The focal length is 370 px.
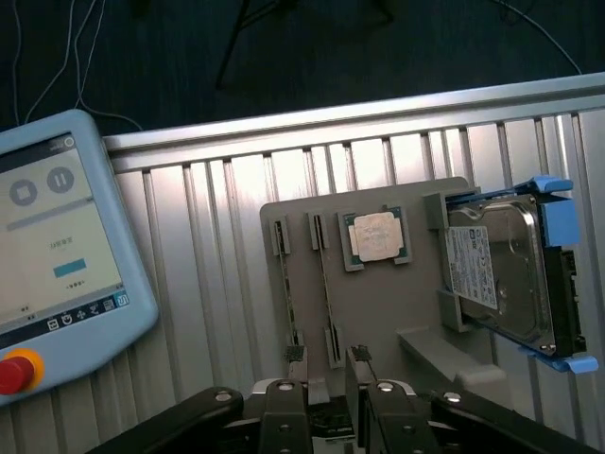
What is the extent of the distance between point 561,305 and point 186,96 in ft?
3.91

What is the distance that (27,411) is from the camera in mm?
359

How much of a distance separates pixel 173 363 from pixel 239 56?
3.535 feet

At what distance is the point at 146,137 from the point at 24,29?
1.26 meters

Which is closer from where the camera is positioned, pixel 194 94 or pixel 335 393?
pixel 335 393

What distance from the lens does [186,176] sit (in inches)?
14.63

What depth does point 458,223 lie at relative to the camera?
31.4cm

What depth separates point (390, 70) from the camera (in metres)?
1.20

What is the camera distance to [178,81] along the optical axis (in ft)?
3.89

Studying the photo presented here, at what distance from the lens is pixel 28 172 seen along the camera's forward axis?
1.090 feet

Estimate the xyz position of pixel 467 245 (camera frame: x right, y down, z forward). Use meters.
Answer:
(0.135, 0.011, 0.301)

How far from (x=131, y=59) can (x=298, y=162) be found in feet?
3.61

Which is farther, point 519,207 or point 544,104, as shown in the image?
point 544,104

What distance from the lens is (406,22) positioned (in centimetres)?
121.4

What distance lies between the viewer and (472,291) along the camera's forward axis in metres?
0.30

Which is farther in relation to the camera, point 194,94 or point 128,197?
point 194,94

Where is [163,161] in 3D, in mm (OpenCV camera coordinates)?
(-136, -69, 366)
